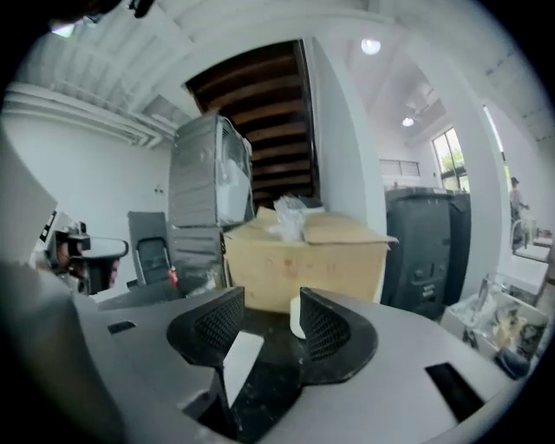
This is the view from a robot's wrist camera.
(1) Say whether the spot at column 301, row 215 is located less than 71 centimeters from the camera that shot this. Answer yes or no.
Solution: yes
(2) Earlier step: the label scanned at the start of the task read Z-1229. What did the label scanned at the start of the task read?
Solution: Z-1229
(3) Work out how far the spot at column 304, row 172 is from the point at column 295, row 313. Answer in cm. No need to be exact. Digits only.
Solution: 207
(4) How far apart are the spot at column 301, row 215 and the spot at column 329, row 257 in real space, point to point? Answer in cm. No need to be exact. Digits only.
Solution: 22
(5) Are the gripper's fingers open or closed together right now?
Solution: Open, with a gap between them
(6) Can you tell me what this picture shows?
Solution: A fisheye view past a gripper's black, textured fingers into a bright white workshop-like room, with a big cardboard box, a stack wrapped in plastic, dark bins and a tub of odds and ends.
(7) How far is the spot at column 325, row 113 from where the picture was taken? Answer in cm. No need to be exact. Digits only.
Solution: 102
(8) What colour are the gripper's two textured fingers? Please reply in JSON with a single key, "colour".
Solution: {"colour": "black"}
